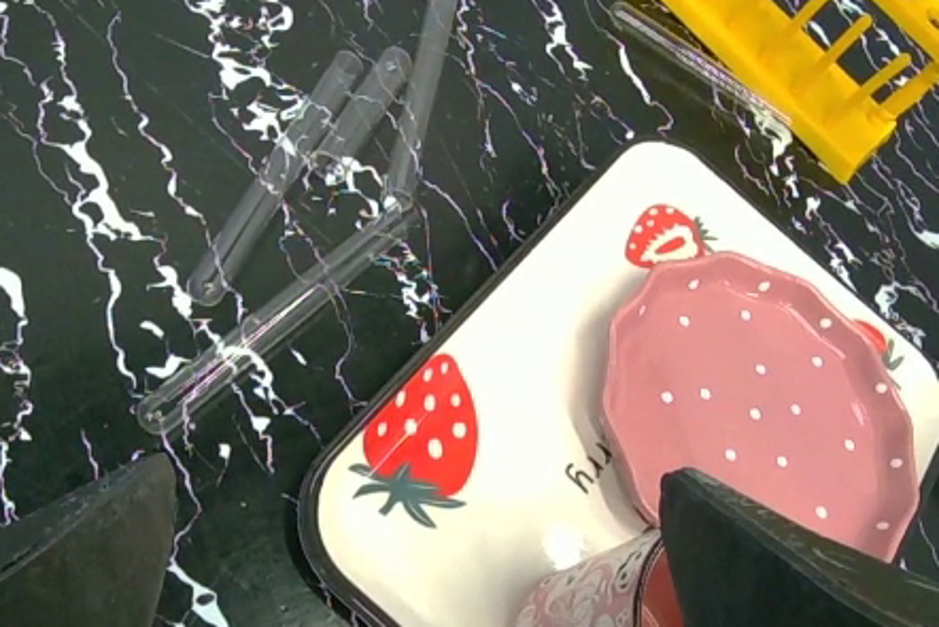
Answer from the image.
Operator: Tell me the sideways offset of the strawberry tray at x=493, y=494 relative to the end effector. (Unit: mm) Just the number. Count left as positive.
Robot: -31
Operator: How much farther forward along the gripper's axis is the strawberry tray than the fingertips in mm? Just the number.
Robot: 136
